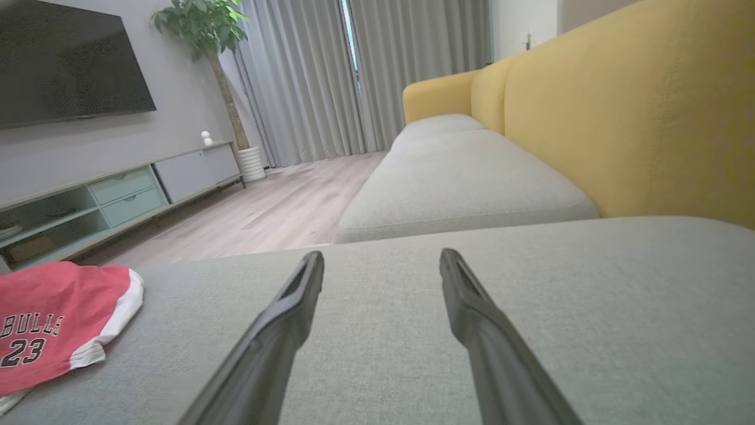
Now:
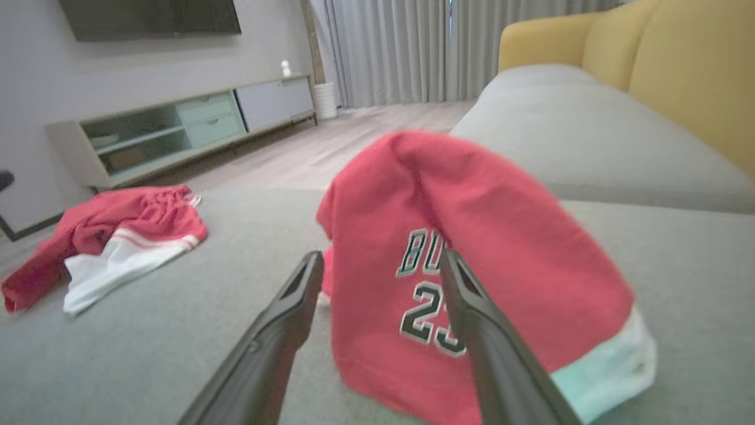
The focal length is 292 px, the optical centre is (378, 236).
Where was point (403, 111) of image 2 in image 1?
[330, 165]
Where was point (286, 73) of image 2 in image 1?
[208, 142]
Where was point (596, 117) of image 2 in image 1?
[474, 159]
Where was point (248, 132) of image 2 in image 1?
[171, 204]
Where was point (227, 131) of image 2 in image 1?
[148, 206]
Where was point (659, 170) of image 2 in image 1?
[517, 196]
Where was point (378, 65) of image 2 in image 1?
[300, 127]
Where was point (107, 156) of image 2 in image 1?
[7, 249]
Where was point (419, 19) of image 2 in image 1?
[330, 85]
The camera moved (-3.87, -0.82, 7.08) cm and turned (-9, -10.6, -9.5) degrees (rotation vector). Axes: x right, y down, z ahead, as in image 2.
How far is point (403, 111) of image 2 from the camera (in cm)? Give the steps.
In image 1: (330, 165)
Lens distortion: small
With the camera's turn undone = (330, 165) rotated by (9, 10.6, 9.5) degrees = (400, 112)
Parallax in x = 400 − 403 = -3 px, too small to triangulate
Estimated depth ≈ 311.2 cm
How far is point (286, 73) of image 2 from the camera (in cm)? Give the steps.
In image 1: (208, 142)
Lens distortion: small
With the camera's turn undone = (208, 142) rotated by (9, 10.6, 9.5) degrees = (286, 76)
Parallax in y = 76 − 73 = 3 px, too small to triangulate
Estimated depth ≈ 276.6 cm
